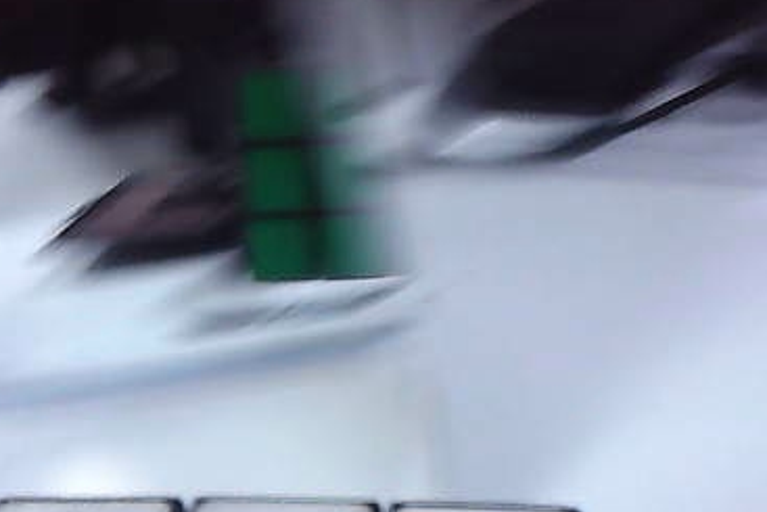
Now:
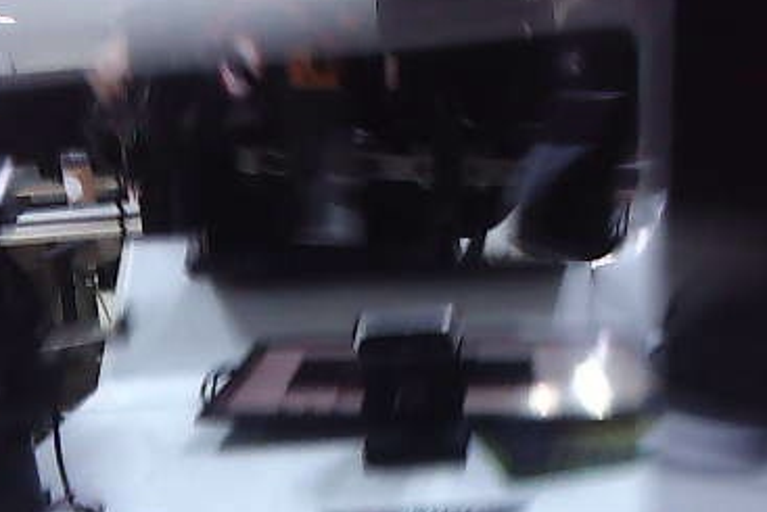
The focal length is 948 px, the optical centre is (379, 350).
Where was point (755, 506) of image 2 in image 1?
[580, 197]
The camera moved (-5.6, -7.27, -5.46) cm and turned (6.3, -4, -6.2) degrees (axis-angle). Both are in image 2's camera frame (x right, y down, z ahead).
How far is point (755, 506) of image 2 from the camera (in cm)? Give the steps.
In image 1: (580, 197)
Lens distortion: small
With the camera's turn undone = (580, 197) rotated by (-6.3, 4, 6.2) degrees = (658, 327)
Shift in y = 327 − 506 = -179 px
Pixels from centre = 327 − 350 = -23 px
Depth = (focal length × move down − pixels from centre × move ahead) ÷ shift = (948 × (-7.27) − (-23) × (-5.46)) ÷ (-179) = (-6891.96 − 125.58) ÷ (-179) = -7017.54 ÷ (-179) = 39.2 cm
